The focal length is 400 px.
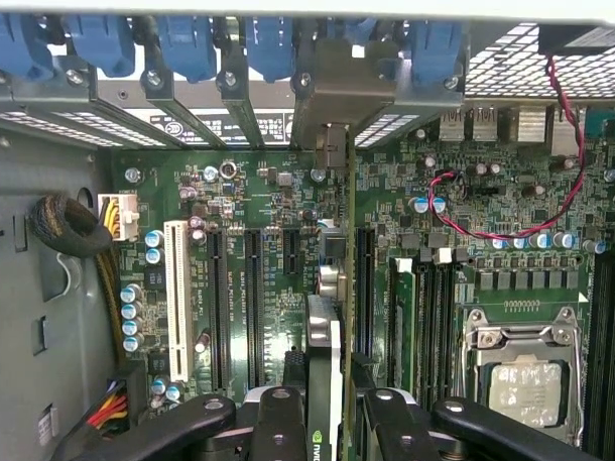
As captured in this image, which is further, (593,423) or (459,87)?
(593,423)

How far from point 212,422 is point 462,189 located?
18.3 cm

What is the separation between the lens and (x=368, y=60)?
0.10 m

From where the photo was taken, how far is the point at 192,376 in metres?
0.22

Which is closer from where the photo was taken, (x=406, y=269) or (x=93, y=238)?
(x=93, y=238)

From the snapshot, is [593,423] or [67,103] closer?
[67,103]

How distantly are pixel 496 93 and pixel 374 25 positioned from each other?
104 millimetres

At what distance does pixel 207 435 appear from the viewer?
0.09 meters

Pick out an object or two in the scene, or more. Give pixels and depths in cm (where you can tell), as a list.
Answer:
- green motherboard (238, 204): 21.8 cm
- gpu (325, 345)
- CPU socket (524, 379): 22.9 cm

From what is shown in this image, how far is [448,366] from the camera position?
230 millimetres

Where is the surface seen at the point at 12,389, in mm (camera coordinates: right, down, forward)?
(-109, 59, 143)

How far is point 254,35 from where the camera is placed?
94mm

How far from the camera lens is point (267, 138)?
19.2 cm

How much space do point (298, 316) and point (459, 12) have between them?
0.18 m

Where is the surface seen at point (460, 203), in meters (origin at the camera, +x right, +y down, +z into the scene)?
(0.086, -0.015, 0.223)

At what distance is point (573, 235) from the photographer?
0.738 feet

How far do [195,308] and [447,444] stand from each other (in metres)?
0.16

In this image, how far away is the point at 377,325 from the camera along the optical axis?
8.92 inches
